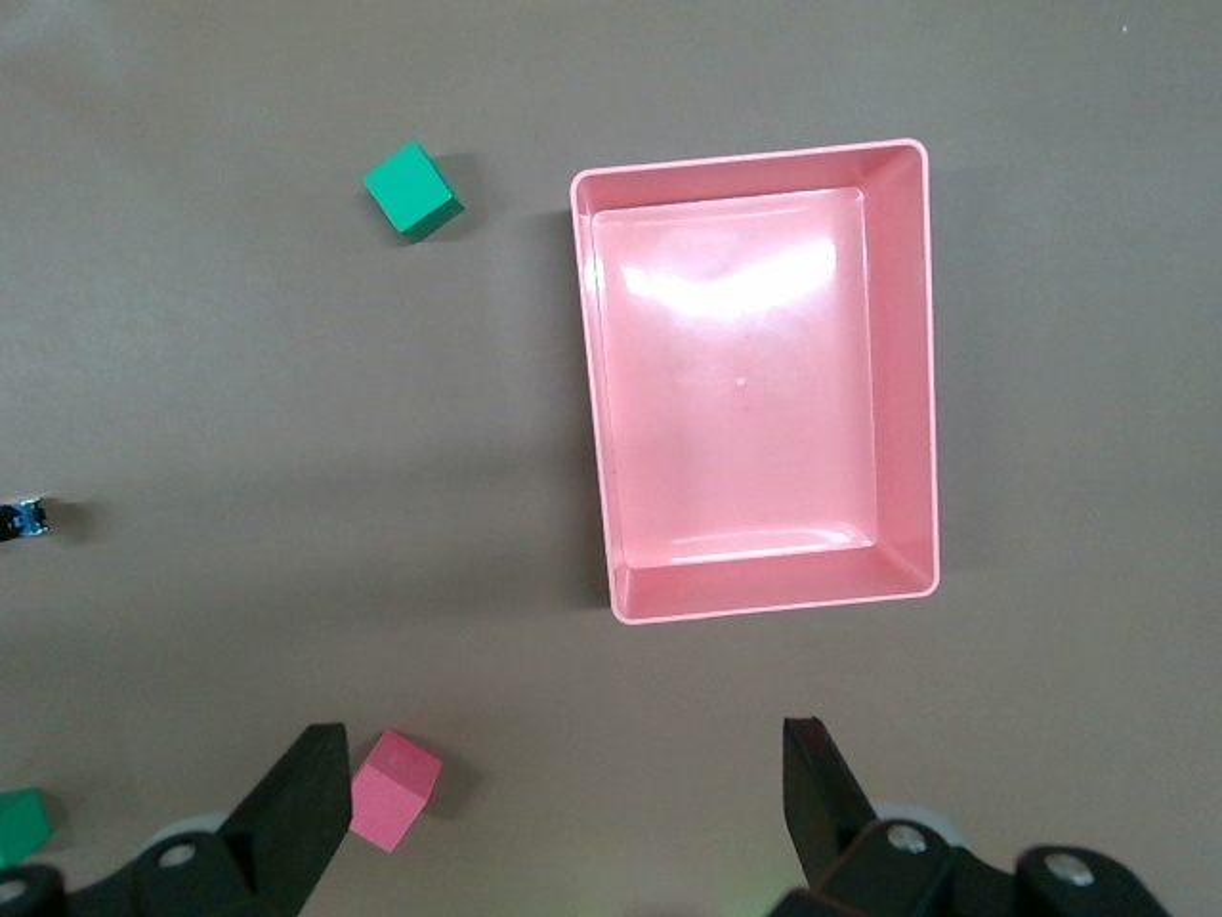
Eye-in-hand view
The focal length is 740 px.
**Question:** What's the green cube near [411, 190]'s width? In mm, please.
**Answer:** 52 mm.

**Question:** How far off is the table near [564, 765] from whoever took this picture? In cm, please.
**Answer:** 66.7 cm.

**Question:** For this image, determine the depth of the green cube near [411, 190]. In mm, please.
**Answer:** 540 mm.

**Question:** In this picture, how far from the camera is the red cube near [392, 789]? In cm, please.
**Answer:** 60.9 cm.

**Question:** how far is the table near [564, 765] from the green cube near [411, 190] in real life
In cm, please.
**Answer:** 50.2 cm.

